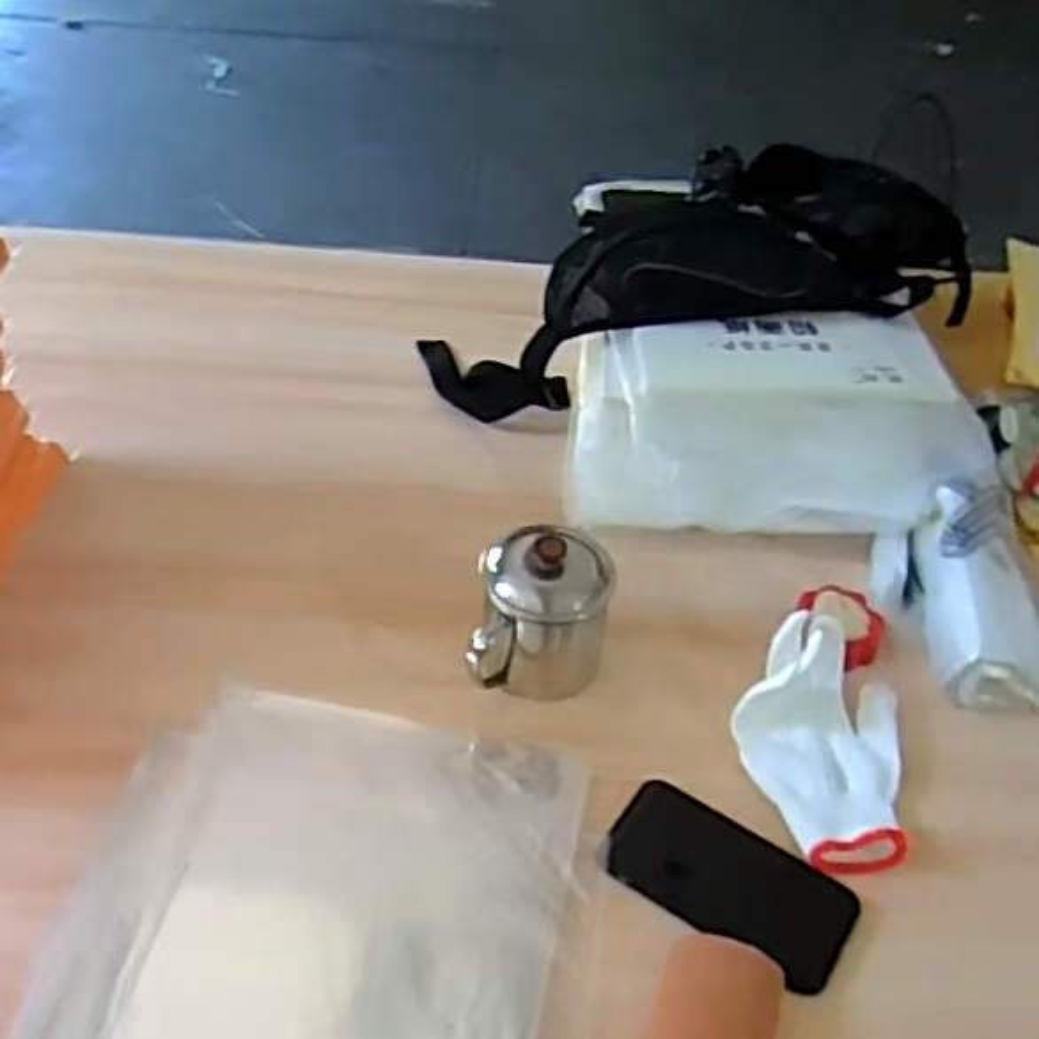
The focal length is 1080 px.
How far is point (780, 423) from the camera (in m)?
0.89
